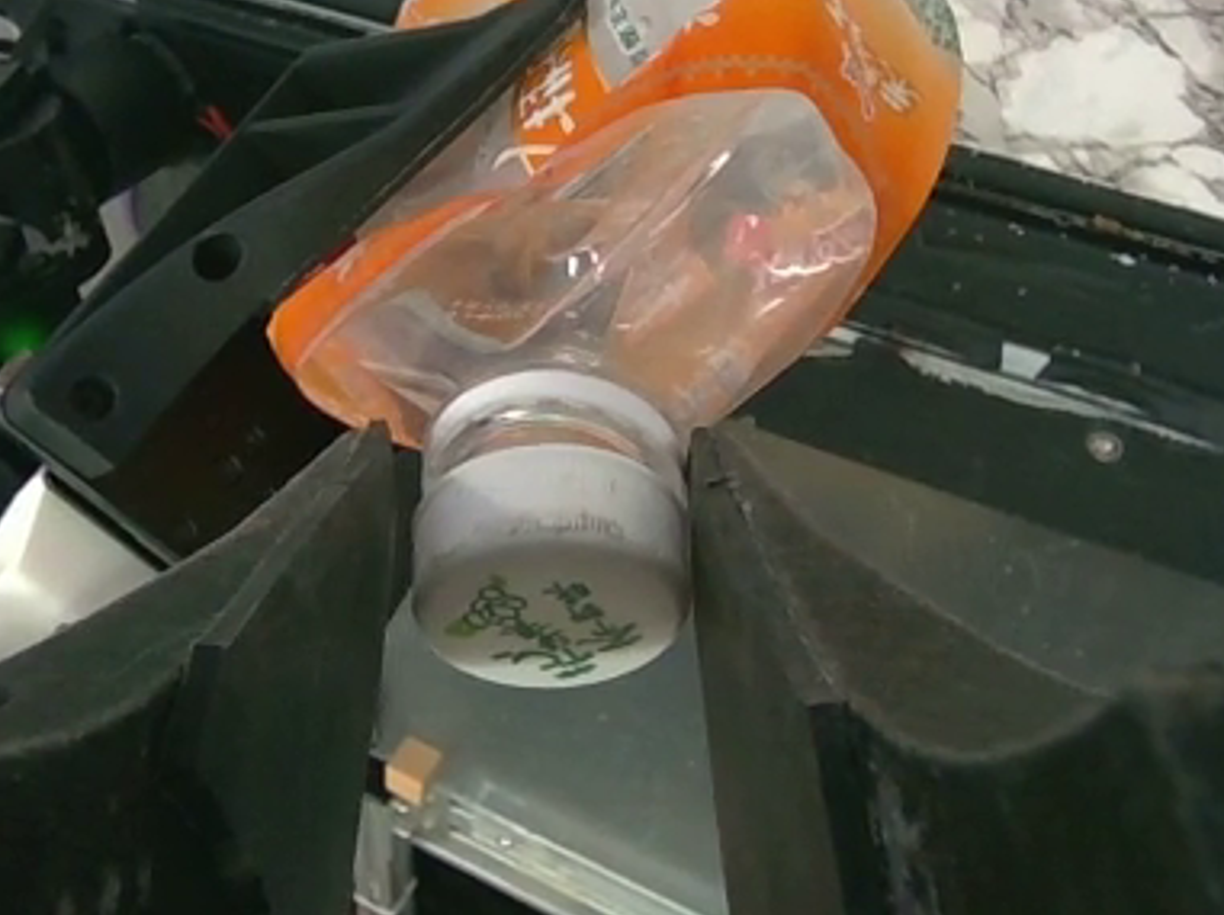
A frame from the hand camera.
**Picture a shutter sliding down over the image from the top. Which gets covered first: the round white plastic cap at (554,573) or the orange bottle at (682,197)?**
the orange bottle

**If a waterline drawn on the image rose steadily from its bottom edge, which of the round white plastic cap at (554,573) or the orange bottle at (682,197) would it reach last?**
the orange bottle

